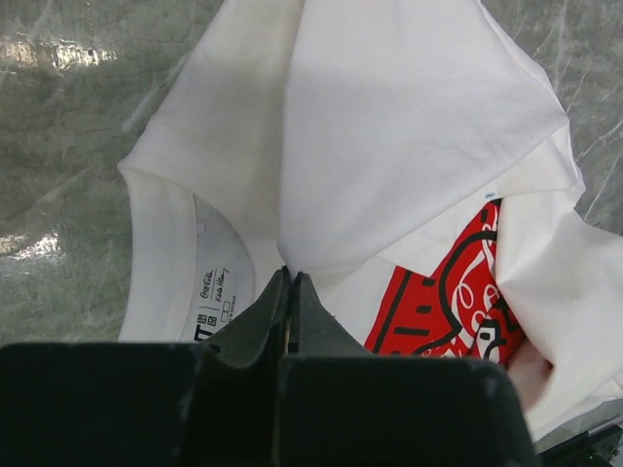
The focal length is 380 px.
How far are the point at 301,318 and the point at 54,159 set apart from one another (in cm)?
13.2

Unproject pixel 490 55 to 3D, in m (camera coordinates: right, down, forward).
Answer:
(0.103, -0.103, 0.216)

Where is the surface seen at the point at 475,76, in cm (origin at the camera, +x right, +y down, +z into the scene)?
(9.5, -9.1, 21.6)

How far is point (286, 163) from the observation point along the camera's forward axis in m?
0.186

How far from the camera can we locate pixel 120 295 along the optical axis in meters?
0.186

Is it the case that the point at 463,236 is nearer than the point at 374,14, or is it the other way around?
the point at 374,14

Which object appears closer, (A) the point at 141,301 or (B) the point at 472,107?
(A) the point at 141,301

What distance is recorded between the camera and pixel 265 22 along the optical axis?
17.5 centimetres

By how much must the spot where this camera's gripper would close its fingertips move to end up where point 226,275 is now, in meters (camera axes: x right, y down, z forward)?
(-0.040, 0.004, 0.058)

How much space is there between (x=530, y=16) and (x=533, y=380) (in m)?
0.263

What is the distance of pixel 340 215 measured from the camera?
7.49 inches

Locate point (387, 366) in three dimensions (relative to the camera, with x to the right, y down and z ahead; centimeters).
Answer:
(0.7, 1.1, 3.3)

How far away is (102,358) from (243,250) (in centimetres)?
17.4

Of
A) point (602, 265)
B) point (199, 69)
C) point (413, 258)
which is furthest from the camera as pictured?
point (602, 265)

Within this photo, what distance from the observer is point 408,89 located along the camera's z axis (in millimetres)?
202

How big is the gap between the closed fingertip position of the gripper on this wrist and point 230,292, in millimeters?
74

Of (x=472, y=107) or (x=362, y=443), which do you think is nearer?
(x=362, y=443)

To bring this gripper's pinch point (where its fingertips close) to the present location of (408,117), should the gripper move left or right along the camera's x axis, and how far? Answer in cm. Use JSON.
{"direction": "right", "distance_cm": 5.9}

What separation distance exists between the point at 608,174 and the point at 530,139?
176 mm

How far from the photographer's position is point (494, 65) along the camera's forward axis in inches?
8.62

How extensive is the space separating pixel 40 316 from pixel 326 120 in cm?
16.4

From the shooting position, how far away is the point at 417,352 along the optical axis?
29.6 centimetres

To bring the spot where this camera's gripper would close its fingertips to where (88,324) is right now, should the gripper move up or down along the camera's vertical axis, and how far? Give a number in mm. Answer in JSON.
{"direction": "down", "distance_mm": 26}

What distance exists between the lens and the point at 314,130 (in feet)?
0.617

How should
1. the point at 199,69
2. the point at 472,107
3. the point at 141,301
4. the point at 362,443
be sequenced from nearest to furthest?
1. the point at 362,443
2. the point at 199,69
3. the point at 141,301
4. the point at 472,107

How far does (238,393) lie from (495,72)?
9.41 inches

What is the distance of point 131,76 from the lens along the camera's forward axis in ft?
0.523
